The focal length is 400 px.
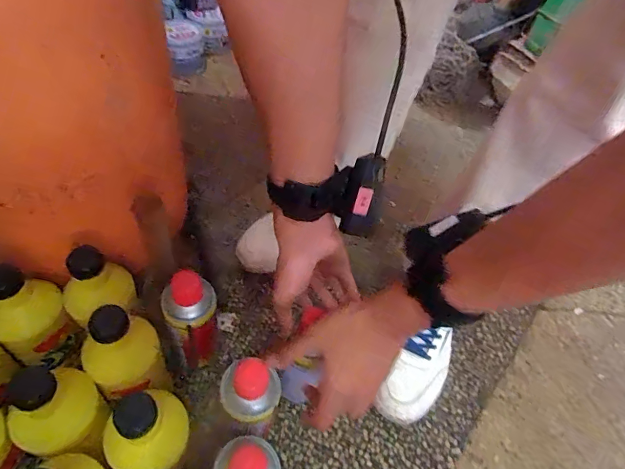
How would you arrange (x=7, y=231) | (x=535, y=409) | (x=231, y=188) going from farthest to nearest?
1. (x=231, y=188)
2. (x=535, y=409)
3. (x=7, y=231)

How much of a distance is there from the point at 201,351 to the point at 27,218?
29.8cm

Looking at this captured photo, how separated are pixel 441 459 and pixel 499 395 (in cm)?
14.2

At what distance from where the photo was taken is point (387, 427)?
0.56m

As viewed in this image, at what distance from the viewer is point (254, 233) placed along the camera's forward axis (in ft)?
2.17

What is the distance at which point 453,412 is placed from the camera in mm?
588

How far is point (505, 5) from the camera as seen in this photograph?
3.802ft

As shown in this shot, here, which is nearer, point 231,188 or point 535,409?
point 535,409

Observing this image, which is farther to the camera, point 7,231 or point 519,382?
point 519,382

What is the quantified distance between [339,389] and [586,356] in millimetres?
526

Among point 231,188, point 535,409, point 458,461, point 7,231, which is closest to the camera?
point 7,231

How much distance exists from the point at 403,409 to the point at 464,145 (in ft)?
2.29

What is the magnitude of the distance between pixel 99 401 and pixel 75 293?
11.9 cm

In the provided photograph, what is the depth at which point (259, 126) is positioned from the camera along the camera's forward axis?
834 millimetres

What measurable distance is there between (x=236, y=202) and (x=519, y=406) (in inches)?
22.41

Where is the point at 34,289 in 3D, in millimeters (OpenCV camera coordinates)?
(-303, 59, 422)

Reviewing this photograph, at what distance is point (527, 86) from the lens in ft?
1.40

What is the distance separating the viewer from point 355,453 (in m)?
0.54

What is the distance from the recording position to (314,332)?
1.226ft

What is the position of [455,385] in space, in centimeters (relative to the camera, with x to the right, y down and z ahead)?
(21.0, 22.4, 61.3)

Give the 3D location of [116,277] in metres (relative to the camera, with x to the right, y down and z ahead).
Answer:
(-0.226, 0.050, 0.453)

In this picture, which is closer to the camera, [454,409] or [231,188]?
[454,409]

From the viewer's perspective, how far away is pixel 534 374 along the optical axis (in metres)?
0.65
